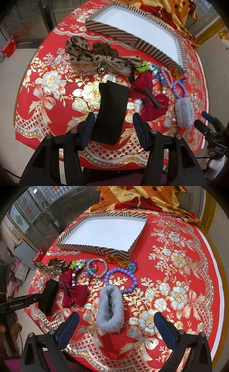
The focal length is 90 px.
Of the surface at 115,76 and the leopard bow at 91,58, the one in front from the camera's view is the leopard bow at 91,58.
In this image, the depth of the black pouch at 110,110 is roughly 13.4 centimetres.
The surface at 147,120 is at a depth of 16.6 centimetres.
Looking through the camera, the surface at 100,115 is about 13.1 centimetres away.
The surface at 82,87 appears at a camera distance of 16.2 centimetres.
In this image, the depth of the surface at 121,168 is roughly 13.4 centimetres.
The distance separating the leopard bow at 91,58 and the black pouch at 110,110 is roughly 8.9 centimetres.
